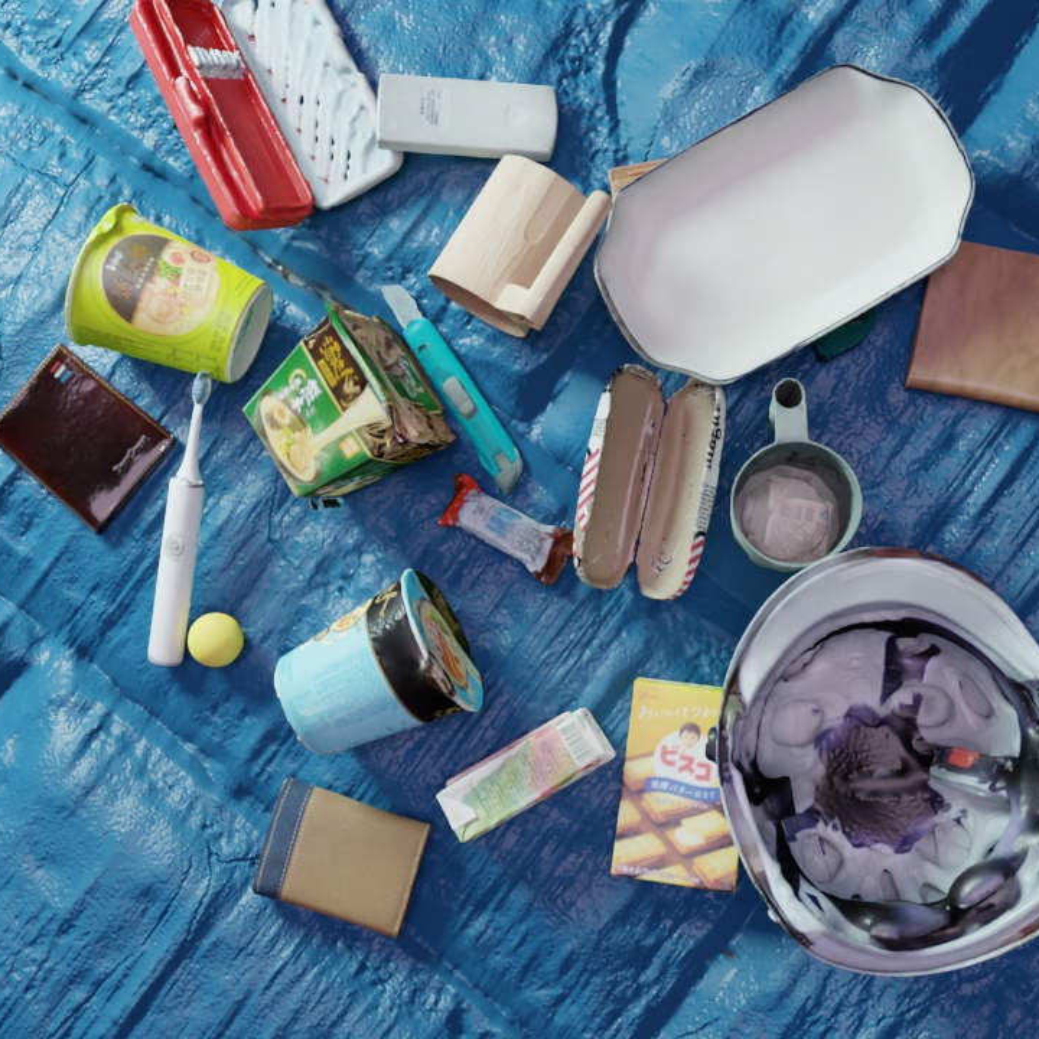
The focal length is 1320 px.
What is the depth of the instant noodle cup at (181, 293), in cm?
98.2
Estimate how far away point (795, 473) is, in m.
0.864
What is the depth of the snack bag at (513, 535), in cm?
96.9
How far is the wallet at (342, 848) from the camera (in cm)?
96.3
